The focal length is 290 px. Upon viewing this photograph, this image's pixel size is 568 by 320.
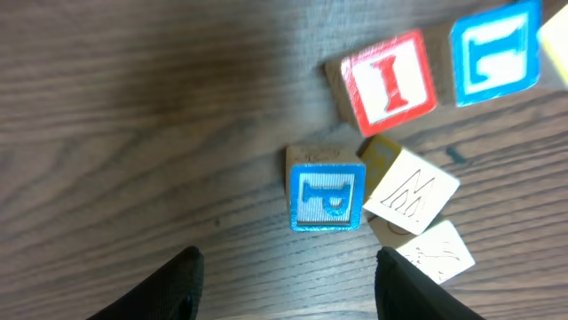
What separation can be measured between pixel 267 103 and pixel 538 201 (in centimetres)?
15.8

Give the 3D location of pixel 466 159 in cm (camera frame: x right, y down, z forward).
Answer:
(9.4, -0.1, 14.8)

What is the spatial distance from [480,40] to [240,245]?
14.2 centimetres

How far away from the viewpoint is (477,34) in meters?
0.099

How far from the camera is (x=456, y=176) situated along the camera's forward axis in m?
0.151

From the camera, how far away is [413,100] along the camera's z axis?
106 mm

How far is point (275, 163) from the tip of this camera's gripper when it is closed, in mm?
59

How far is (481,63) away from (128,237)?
0.592ft

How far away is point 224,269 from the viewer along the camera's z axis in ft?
0.537

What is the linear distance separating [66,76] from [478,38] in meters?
0.168

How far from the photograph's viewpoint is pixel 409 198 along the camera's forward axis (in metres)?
0.121

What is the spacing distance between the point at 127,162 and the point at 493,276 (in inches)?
8.63

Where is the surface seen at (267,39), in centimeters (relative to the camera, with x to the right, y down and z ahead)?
(-0.8, -5.3, 12.6)

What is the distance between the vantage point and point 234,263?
0.163m

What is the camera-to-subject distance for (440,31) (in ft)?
0.346

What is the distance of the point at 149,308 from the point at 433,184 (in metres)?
0.113

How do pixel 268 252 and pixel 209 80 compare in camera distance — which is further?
pixel 268 252

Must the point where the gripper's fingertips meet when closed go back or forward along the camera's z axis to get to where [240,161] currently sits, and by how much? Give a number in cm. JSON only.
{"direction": "forward", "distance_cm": 4.8}

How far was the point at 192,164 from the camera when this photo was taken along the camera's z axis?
0.143m

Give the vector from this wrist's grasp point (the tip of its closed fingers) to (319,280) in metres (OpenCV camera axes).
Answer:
(0.021, 0.037, 0.074)

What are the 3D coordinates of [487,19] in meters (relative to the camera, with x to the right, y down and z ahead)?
(0.069, -0.048, 0.097)

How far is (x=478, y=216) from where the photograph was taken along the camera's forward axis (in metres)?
0.160

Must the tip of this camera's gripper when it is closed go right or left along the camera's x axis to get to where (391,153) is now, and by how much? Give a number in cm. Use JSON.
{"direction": "right", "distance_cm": 4.6}

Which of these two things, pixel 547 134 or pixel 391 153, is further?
pixel 547 134
